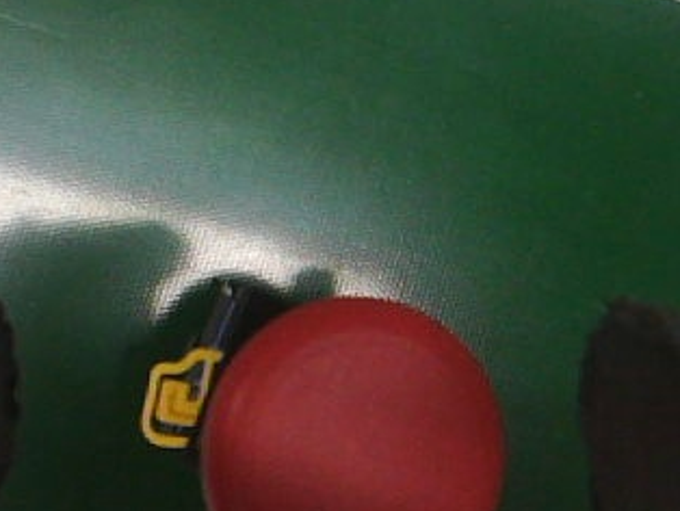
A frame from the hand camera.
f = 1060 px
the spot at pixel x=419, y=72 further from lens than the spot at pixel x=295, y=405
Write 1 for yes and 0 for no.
1
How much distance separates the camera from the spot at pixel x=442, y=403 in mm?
160 mm
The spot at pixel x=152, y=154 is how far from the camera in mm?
203 mm
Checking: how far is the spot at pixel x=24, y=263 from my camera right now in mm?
198 mm
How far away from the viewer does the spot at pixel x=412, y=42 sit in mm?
213 mm
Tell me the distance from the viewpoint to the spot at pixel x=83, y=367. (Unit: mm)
200 mm
